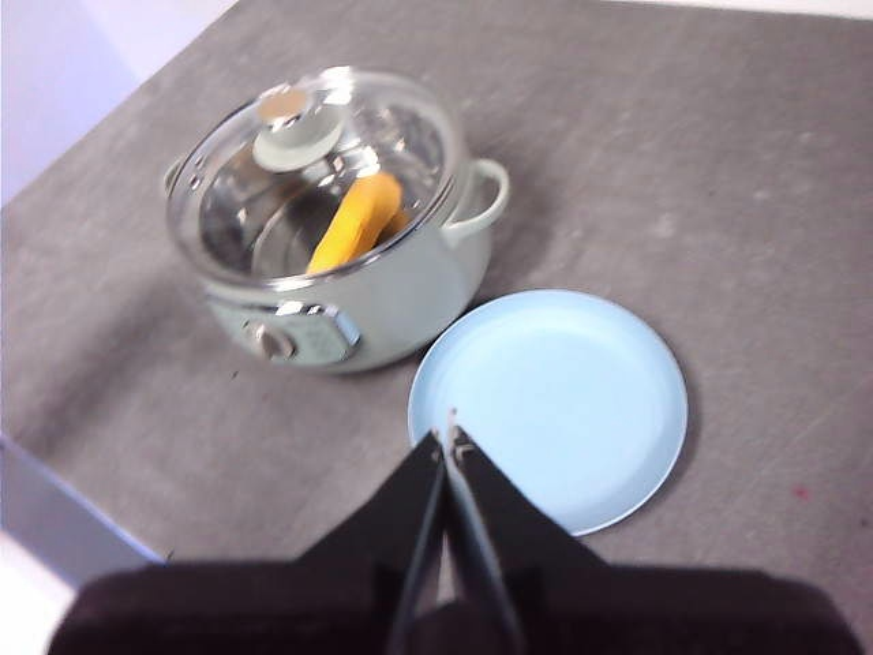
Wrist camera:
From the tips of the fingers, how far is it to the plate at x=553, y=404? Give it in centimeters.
34.0 cm
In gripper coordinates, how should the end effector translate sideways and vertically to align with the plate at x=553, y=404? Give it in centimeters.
8.0 cm right / 15.0 cm down
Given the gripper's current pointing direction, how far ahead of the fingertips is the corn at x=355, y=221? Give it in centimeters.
36.9 cm
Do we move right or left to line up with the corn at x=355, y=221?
left
